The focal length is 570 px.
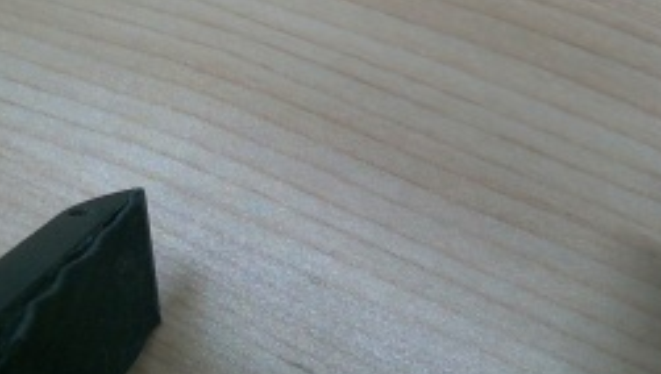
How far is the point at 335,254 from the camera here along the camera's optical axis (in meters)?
0.10

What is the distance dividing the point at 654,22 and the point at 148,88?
110 mm

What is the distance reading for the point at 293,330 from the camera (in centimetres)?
9.7

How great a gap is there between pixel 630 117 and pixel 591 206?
2.3cm

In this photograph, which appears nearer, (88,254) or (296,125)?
(88,254)

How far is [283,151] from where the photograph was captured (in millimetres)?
112

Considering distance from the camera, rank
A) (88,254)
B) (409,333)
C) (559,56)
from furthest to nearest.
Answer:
(559,56), (409,333), (88,254)

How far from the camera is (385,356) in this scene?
0.09m

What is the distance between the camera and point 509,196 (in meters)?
0.10

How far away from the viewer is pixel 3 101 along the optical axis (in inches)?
4.78

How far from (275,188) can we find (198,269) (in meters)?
0.02

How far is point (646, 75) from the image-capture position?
11.5cm

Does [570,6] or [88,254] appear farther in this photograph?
[570,6]

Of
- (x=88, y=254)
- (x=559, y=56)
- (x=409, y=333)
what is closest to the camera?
(x=88, y=254)

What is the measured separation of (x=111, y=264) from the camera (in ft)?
0.25

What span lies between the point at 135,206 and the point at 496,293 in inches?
2.36

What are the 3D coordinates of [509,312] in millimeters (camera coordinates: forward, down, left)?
(96, 21, -30)

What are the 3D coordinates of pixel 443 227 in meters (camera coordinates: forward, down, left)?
(0.103, 0.007, -0.021)

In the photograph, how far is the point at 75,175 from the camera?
0.11 meters

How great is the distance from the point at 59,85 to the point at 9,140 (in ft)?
0.05

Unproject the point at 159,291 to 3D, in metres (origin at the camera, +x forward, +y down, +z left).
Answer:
(0.101, 0.018, 0.029)

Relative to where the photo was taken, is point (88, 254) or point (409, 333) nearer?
point (88, 254)
